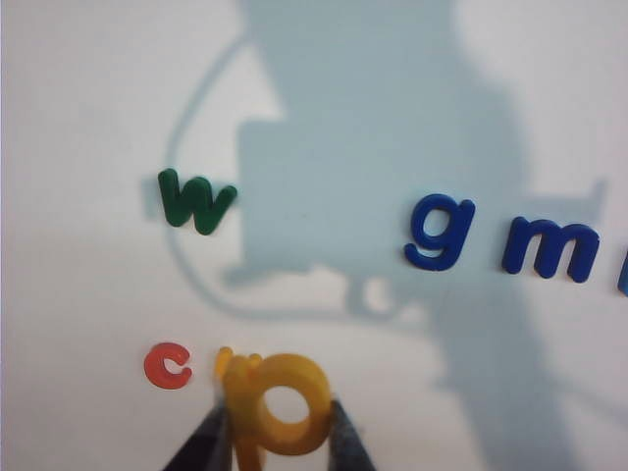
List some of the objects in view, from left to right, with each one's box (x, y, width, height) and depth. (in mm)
- red plastic letter: [144, 342, 48, 48]; 223 mm
- green plastic letter: [158, 169, 79, 66]; 189 mm
- blue plastic letter: [404, 194, 71, 77]; 183 mm
- blue plastic letter: [502, 217, 98, 66]; 178 mm

